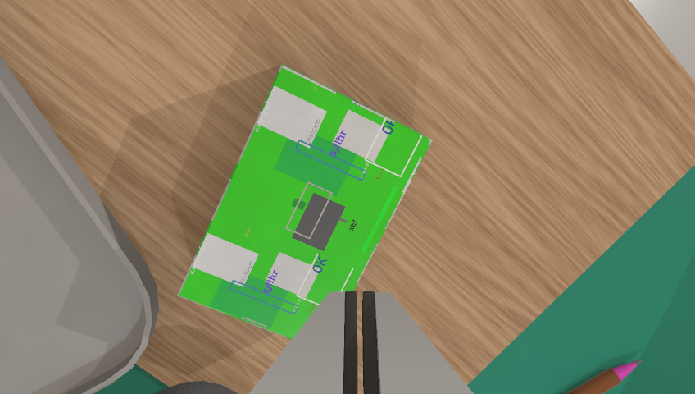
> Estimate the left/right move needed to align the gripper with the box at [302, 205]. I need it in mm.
24 left
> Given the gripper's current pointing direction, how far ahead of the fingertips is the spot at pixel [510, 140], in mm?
184
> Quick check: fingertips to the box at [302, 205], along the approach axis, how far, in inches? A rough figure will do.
5
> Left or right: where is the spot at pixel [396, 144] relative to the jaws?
right
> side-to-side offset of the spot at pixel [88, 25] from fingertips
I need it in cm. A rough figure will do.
13 left
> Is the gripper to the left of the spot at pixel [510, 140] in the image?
Yes.
